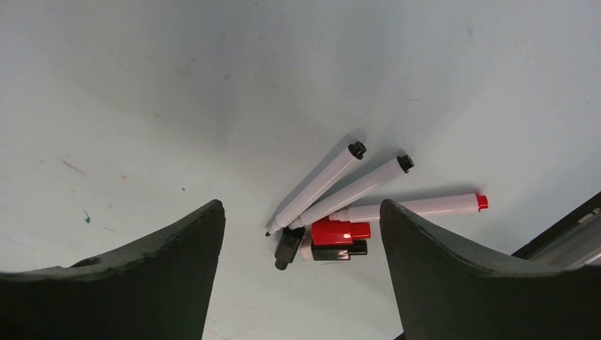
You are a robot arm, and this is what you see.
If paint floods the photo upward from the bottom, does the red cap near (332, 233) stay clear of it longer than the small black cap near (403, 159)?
No.

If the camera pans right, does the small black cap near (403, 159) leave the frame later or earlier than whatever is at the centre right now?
Later.

